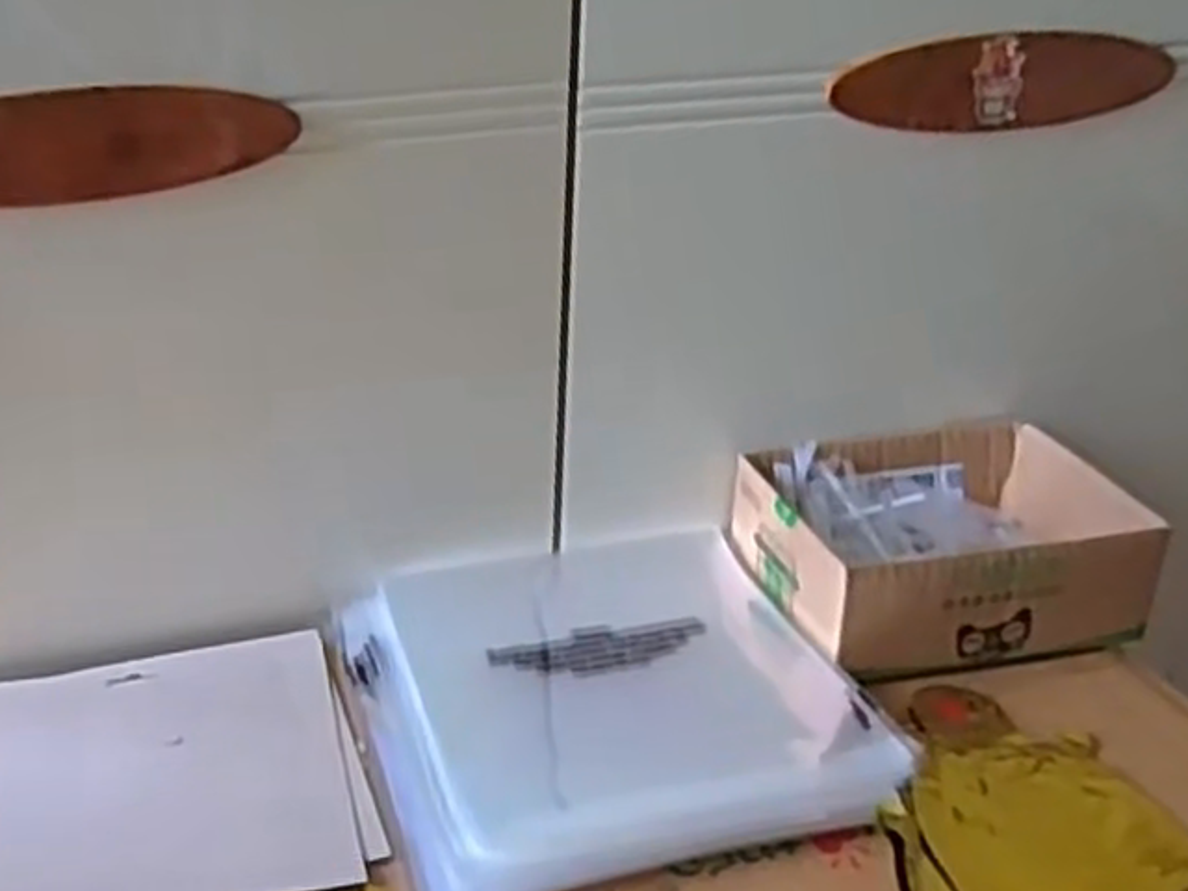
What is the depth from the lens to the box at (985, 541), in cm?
68.0
